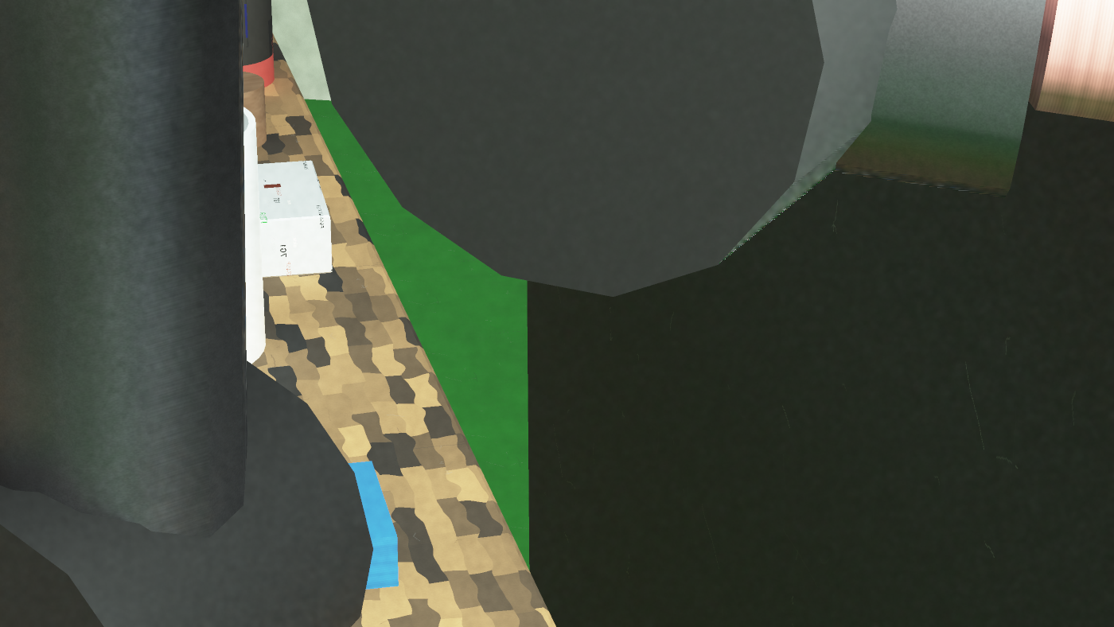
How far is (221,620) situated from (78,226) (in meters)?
0.121

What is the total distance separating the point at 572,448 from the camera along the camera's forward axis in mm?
2167

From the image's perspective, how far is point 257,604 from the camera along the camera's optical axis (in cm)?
87.1

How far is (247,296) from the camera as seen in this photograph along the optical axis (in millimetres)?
1337

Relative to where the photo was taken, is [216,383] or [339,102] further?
[216,383]

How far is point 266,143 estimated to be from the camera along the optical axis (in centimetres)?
159.7

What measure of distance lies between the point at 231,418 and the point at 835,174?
701mm

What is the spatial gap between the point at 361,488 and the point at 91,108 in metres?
0.421

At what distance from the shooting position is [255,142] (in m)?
1.326

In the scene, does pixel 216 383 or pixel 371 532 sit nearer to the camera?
pixel 216 383

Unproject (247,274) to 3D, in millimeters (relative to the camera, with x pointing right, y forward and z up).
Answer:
(-130, 1334, 17)

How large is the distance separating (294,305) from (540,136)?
32.34 inches

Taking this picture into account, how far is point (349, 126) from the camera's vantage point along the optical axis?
61.5 cm

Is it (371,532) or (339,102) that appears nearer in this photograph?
(339,102)

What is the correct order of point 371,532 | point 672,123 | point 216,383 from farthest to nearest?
point 371,532 > point 216,383 > point 672,123

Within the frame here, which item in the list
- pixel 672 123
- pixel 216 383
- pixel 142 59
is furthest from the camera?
pixel 216 383

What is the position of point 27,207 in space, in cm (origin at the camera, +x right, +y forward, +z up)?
(-13.5, 80.4, 2.7)

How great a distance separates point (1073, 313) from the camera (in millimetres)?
1230

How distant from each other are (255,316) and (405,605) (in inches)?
9.09

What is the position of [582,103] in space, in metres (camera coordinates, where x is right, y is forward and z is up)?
(0.005, 0.588, 0.039)

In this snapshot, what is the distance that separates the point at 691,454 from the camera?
6.046 feet

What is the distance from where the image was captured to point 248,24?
5.428ft

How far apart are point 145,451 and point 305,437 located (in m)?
0.079
